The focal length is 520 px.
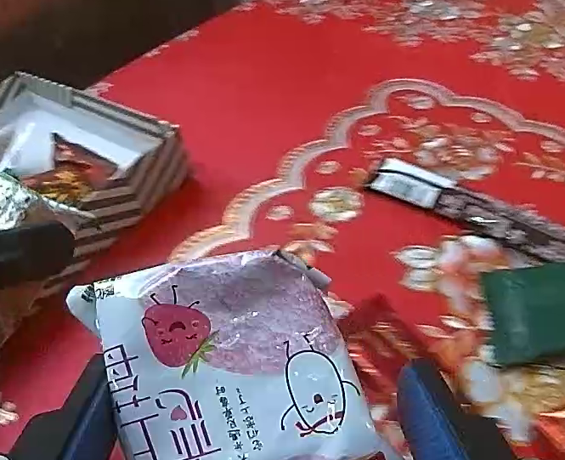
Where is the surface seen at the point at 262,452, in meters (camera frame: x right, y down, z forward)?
(-0.004, 0.043, 0.096)

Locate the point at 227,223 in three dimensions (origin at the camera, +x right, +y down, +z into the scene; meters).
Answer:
(-0.030, -0.004, 0.288)

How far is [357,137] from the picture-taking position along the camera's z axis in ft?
1.069

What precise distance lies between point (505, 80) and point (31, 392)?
366mm

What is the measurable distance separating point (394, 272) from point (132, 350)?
0.167 meters

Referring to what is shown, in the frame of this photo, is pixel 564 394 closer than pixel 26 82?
Yes

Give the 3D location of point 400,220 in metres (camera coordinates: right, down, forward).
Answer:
(0.062, -0.005, 0.270)

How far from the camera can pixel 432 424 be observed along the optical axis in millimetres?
91

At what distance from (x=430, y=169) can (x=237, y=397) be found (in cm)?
22.6

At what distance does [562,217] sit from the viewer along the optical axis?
0.256 m

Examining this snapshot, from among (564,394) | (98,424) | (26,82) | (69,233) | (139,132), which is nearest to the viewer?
(98,424)

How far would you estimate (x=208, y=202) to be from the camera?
11.88 inches

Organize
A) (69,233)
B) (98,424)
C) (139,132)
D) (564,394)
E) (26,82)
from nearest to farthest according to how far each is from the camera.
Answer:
1. (98,424)
2. (69,233)
3. (564,394)
4. (139,132)
5. (26,82)

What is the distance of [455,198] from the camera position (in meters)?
0.262

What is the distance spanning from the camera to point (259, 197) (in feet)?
0.982

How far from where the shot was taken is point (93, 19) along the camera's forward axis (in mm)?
610

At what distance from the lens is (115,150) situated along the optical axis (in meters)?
0.352

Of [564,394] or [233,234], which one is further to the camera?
[233,234]

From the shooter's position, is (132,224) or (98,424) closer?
(98,424)

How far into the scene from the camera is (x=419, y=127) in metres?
0.324

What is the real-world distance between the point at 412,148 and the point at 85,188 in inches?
7.76

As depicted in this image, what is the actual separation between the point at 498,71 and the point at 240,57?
211 millimetres

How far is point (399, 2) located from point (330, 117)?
212 millimetres
